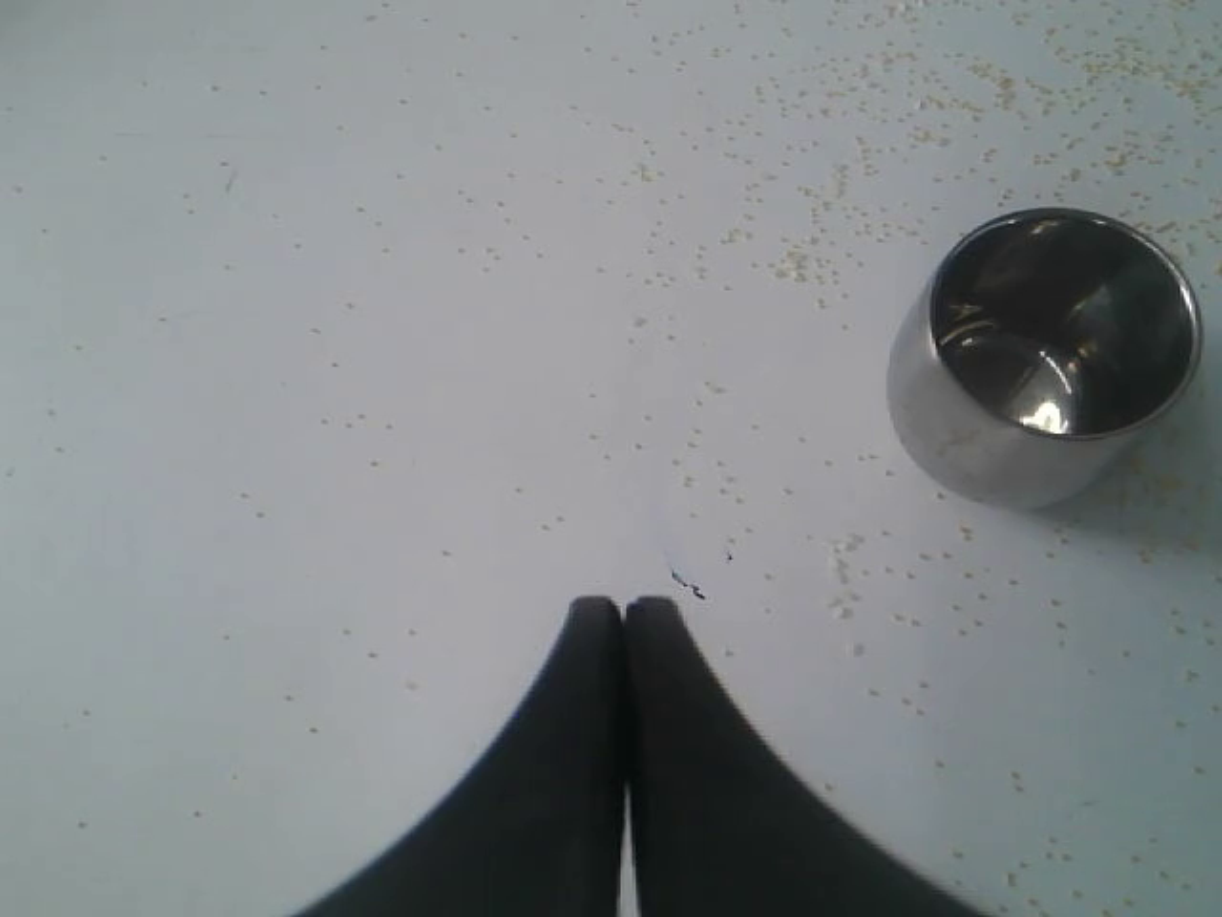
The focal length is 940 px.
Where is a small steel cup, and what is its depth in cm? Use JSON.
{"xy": [1051, 339], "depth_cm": 30.2}
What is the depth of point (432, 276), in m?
0.36
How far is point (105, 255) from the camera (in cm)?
38.8
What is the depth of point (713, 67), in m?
0.38
